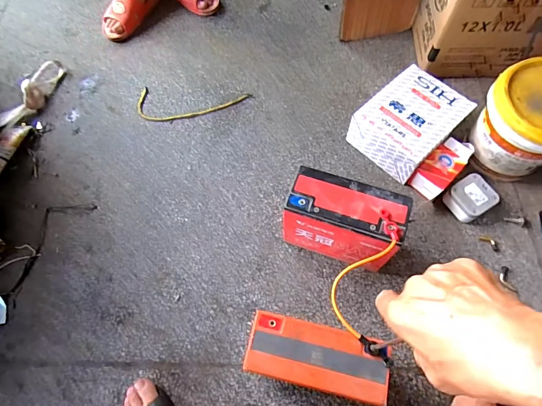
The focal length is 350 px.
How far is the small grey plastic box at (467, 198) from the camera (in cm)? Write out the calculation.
Opposite edges: (453, 214), (489, 184)
Real span ≈ 9.1 cm
Span in the image = √((489 − 453)² + (214 − 184)²) = 47 px
Depth = focal length × real span / span in the image = 350 × 9.1 / 47 = 67.8 cm
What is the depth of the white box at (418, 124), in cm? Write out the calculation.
Opposite edges: (440, 81), (368, 158)
Real span ≈ 22.0 cm
Span in the image = √((440 − 368)² + (158 − 81)²) = 105 px
Depth = focal length × real span / span in the image = 350 × 22.0 / 105 = 73.3 cm
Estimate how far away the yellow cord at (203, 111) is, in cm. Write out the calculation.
Opposite edges: (142, 89), (252, 96)
Real span ≈ 25.6 cm
Span in the image = √((252 − 142)² + (96 − 89)²) = 110 px
Depth = focal length × real span / span in the image = 350 × 25.6 / 110 = 81.5 cm
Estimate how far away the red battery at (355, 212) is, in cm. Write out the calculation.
Opposite edges: (285, 201), (404, 237)
Real span ≈ 21.0 cm
Span in the image = √((404 − 285)² + (237 − 201)²) = 124 px
Depth = focal length × real span / span in the image = 350 × 21.0 / 124 = 59.3 cm
